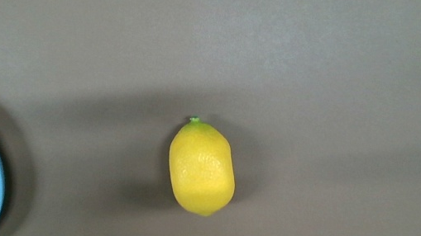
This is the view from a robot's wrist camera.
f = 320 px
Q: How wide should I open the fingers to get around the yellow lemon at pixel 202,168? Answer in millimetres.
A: ~58 mm.
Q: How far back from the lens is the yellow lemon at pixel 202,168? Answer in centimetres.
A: ~27.2 cm.
